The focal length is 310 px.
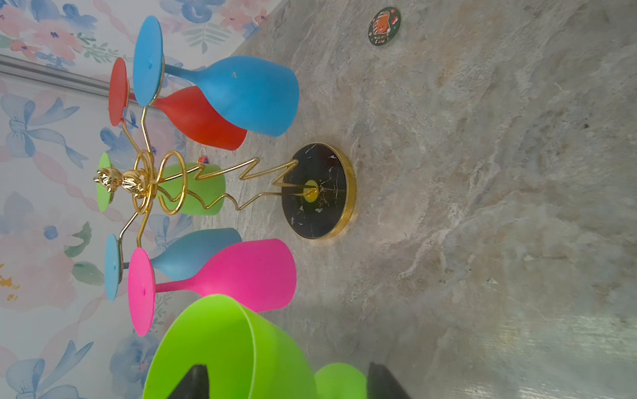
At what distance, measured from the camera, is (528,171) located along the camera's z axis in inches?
13.66

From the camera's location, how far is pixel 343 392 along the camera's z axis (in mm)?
262

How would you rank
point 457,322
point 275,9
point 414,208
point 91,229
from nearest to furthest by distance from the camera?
1. point 457,322
2. point 414,208
3. point 275,9
4. point 91,229

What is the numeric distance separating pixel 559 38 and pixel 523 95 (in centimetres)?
5.4

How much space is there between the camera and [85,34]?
63.0 centimetres

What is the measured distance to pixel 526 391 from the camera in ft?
1.112

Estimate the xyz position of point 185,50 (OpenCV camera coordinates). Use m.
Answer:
(-0.332, -0.343, 0.728)

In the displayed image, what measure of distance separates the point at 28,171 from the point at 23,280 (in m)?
0.233

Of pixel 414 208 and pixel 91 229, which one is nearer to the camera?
pixel 414 208

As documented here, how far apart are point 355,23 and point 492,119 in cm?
25.9

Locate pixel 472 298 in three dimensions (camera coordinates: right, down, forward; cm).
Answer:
(17.6, 10.8, 37.5)

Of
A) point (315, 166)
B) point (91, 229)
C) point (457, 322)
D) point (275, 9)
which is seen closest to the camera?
point (457, 322)

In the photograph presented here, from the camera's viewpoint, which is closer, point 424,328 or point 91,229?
point 424,328

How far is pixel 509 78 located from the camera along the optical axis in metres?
0.362

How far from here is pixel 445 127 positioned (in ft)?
1.323

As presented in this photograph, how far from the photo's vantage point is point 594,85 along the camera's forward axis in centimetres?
31.8

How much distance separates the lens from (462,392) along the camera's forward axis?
0.378 meters

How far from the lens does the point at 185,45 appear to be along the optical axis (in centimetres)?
71.6

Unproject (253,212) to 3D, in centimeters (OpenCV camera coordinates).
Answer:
(-14.7, 2.8, 66.3)

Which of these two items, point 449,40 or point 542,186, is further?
point 449,40

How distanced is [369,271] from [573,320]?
0.225 meters

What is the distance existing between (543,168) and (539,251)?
0.260ft

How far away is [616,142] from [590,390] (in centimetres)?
21.4
